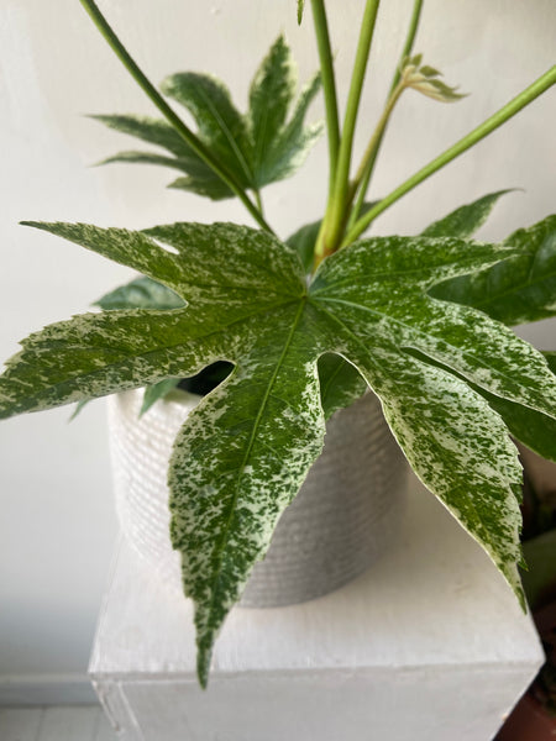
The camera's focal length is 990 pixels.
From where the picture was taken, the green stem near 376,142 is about 0.51 m away.
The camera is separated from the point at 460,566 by 0.65 m.
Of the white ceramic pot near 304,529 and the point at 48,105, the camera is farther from the point at 48,105.
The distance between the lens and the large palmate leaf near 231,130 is 0.54 m.
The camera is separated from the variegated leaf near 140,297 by 0.54 m.
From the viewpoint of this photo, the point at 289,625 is 0.61 m away.
